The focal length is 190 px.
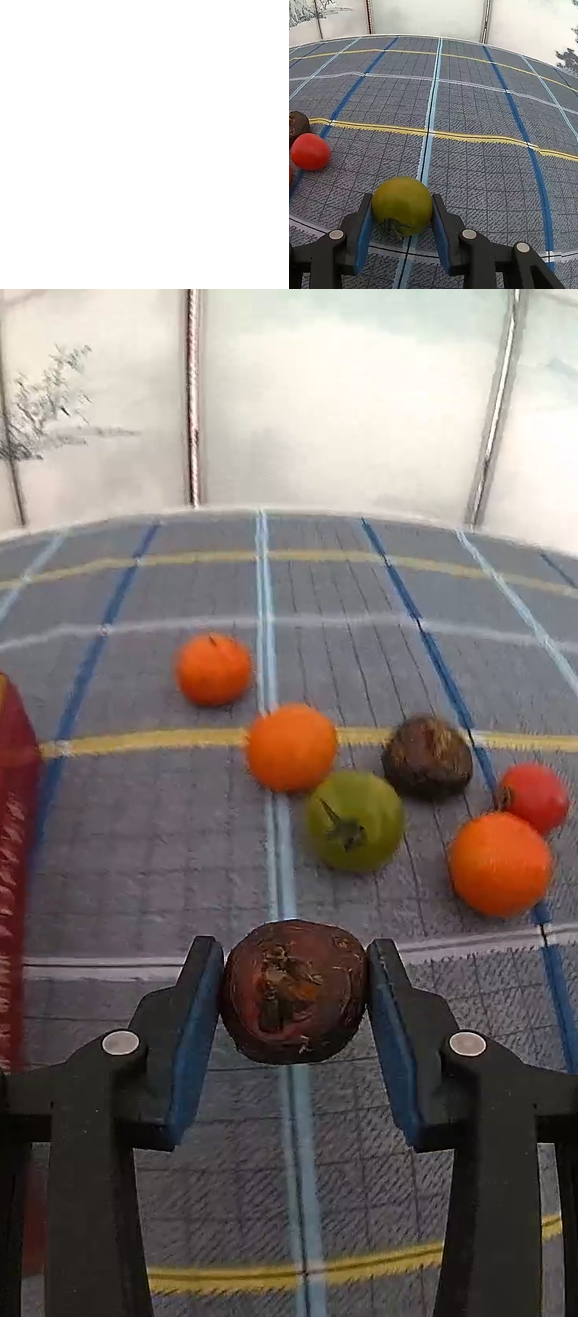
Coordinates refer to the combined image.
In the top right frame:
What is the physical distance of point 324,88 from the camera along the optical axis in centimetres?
21.8

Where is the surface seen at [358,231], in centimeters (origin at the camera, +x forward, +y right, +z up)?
(7.5, -3.4, -4.1)

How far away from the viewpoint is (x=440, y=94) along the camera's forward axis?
0.22 meters

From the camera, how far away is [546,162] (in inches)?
6.47

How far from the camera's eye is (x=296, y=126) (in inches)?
5.51

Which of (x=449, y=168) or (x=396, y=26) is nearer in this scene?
(x=449, y=168)

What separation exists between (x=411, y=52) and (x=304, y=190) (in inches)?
11.68

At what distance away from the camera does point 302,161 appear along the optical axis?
117 mm

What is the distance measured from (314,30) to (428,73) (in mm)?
1120

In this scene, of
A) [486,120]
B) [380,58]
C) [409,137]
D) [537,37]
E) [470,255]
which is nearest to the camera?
[470,255]

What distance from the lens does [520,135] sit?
0.611 ft

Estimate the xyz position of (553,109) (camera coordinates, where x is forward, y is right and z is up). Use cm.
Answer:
(23.7, 18.7, 5.3)

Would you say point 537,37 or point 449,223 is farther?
point 537,37

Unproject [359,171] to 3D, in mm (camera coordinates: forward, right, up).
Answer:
(138, -59, -21)

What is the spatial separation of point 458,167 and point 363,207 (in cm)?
8.4

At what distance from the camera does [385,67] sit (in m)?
0.27

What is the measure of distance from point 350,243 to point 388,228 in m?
0.04

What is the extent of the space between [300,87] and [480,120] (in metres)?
0.26

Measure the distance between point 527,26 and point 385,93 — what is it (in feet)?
2.28

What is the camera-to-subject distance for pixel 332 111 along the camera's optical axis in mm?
185

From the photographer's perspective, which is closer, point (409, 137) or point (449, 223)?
point (449, 223)

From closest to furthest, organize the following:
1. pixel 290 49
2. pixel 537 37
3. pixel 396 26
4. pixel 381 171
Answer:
pixel 381 171
pixel 290 49
pixel 537 37
pixel 396 26

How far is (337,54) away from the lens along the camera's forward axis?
312 mm
